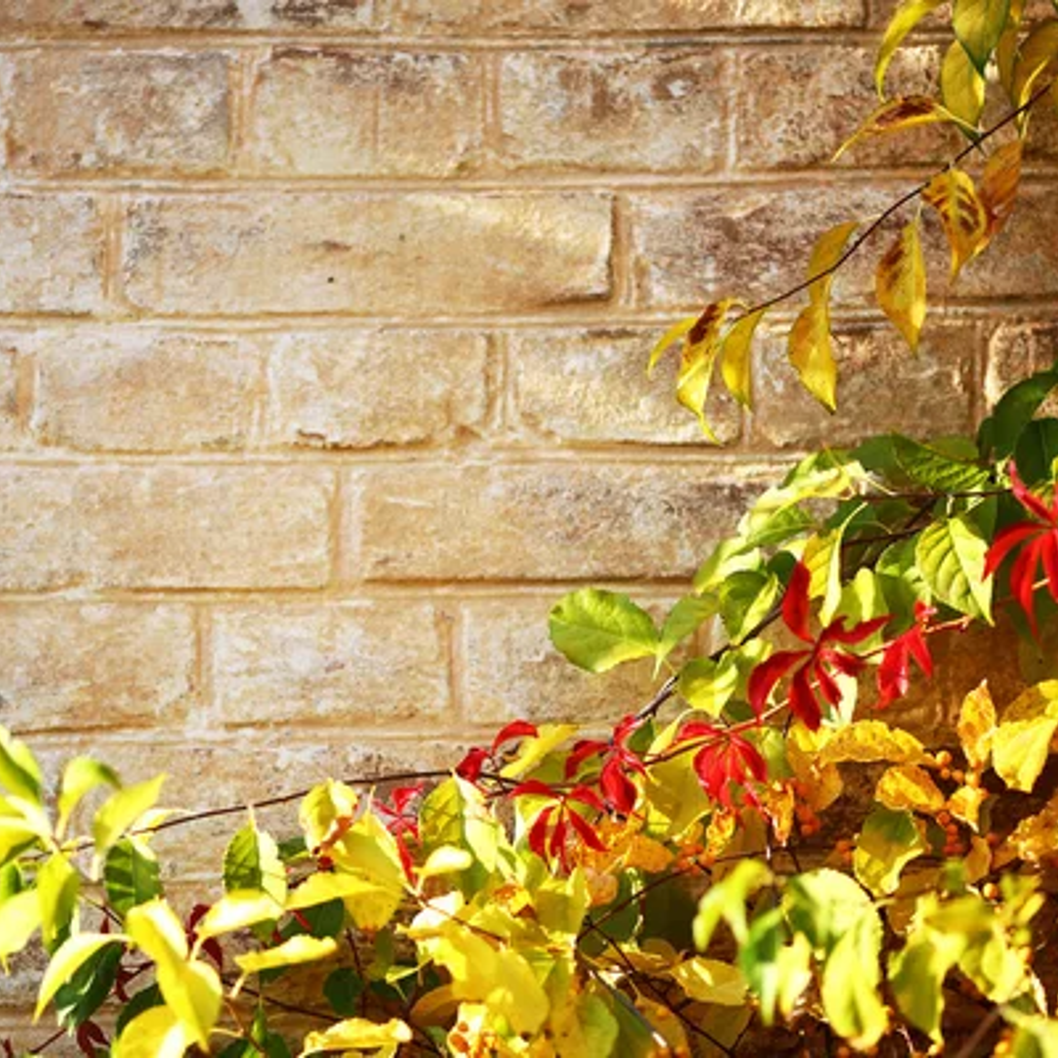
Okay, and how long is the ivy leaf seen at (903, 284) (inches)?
2.4 in.
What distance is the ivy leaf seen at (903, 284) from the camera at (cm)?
115.7 cm.
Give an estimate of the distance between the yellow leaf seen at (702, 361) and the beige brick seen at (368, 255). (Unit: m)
0.224 m.
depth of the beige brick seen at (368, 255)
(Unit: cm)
131.6 cm.
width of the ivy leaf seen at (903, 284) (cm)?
2.4 cm.
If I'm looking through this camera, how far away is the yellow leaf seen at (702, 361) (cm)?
119.6 cm.
